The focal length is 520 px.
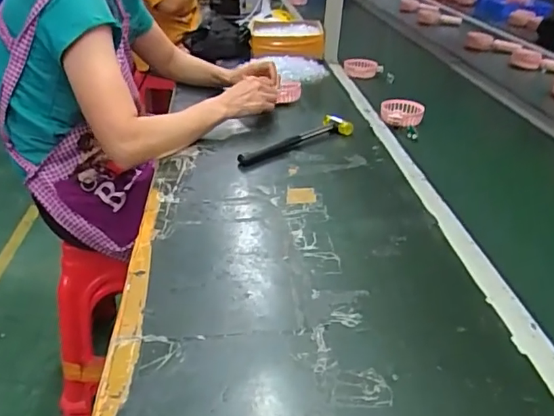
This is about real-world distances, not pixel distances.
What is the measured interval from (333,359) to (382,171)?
0.401 metres

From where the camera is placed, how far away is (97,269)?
42.20 inches

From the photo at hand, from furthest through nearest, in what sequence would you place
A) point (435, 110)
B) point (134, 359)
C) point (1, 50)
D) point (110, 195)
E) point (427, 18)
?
point (427, 18)
point (435, 110)
point (110, 195)
point (1, 50)
point (134, 359)

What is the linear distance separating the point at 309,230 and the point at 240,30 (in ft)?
2.918

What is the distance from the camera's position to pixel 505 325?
52.1 centimetres

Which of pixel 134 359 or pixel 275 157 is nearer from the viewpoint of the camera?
pixel 134 359

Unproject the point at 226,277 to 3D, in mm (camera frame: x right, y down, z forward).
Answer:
(-59, 81, 600)

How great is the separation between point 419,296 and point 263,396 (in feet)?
0.704

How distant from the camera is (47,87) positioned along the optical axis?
0.850 metres

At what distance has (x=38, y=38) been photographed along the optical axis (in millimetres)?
792

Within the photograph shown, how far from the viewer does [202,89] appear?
1.152m

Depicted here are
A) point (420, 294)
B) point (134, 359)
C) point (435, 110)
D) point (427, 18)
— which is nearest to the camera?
point (134, 359)

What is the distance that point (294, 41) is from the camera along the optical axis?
1329mm

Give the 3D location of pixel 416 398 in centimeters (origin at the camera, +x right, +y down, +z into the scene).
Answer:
(12.2, 16.7, 45.2)

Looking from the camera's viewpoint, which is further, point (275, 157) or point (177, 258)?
point (275, 157)

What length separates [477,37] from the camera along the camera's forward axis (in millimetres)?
1659

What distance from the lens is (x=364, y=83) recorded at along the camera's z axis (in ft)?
4.357

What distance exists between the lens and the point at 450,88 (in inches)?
49.68

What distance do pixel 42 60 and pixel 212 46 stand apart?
0.606 metres

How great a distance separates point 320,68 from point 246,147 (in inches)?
18.45

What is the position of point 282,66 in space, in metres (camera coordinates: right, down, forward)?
(0.012, -0.333, 1.215)

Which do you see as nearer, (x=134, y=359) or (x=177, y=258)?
(x=134, y=359)

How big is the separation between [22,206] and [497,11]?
6.362 ft
